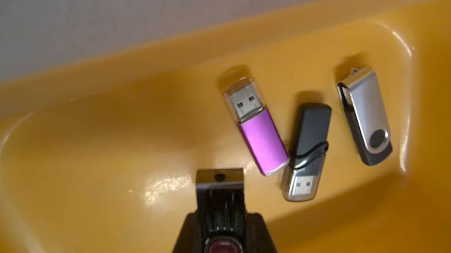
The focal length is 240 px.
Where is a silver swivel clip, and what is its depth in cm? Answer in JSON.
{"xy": [366, 118], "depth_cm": 12.7}
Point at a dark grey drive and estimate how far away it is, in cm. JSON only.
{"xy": [306, 151], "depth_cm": 12.6}
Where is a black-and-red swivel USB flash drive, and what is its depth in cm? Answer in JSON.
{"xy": [220, 188], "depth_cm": 7.8}
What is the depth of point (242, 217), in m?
0.080
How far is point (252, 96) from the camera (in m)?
0.112
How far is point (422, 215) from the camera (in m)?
0.158
